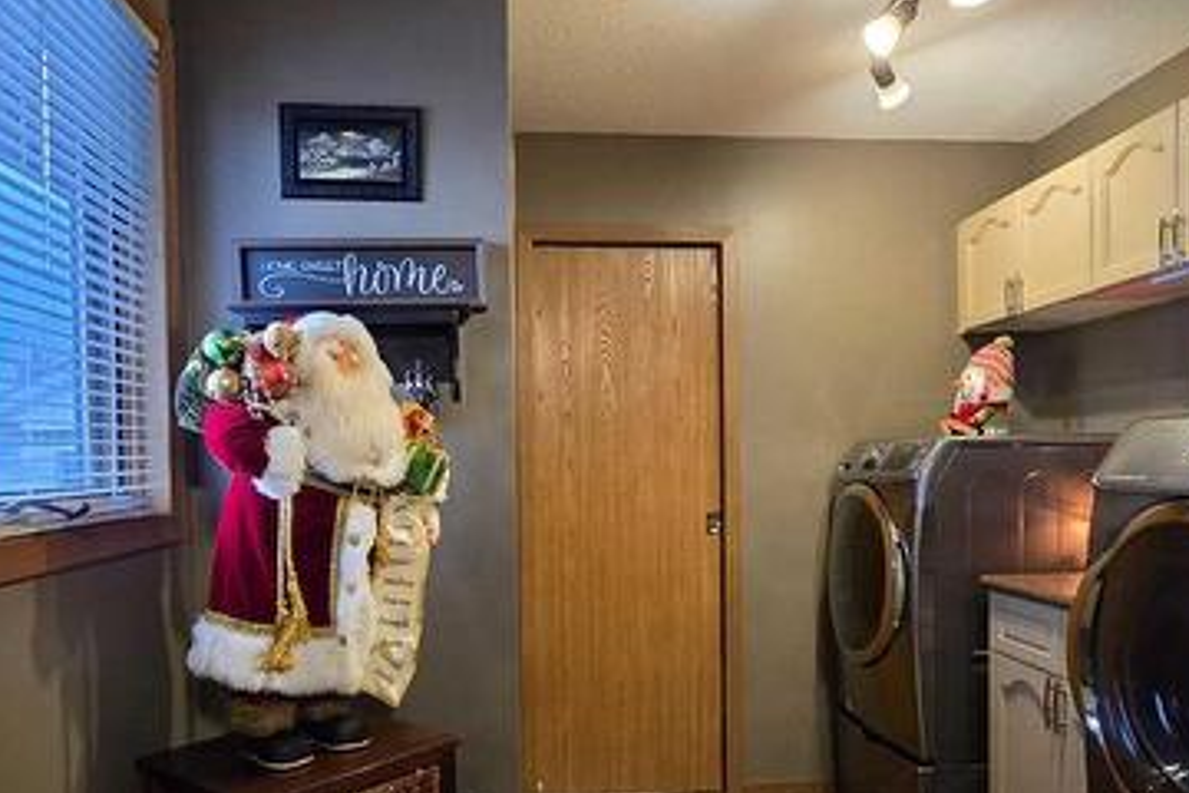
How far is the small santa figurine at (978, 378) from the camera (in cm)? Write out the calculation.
Endpoints: (1005, 334), (970, 436)
Real size ≈ 32.9 cm
Apparent size = sqrt((1005 - 970)^2 + (436 - 334)^2) = 108 px
Focal length ≈ 820 px
Distance from the camera = focal length * real size / apparent size = 820 * 32.9 / 108 = 249.8 cm
